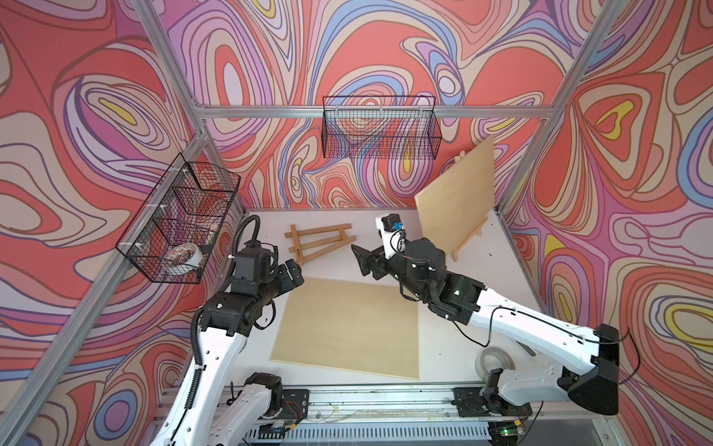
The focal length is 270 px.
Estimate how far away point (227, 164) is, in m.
1.076
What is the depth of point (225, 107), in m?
0.901
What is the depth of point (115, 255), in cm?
61.2
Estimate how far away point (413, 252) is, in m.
0.485
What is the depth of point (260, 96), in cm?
89.2
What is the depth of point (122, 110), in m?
0.645
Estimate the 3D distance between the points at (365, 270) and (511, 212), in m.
0.906
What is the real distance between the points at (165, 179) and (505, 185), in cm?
125.4
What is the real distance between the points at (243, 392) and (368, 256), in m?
0.417
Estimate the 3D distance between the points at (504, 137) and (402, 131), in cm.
38.0
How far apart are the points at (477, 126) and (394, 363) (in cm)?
85.4
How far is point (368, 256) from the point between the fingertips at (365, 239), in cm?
9.9
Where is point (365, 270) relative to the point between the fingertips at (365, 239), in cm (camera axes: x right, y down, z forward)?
-0.2, 6.5, -7.6
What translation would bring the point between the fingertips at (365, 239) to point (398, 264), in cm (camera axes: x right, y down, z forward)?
6.5, 5.0, -10.4
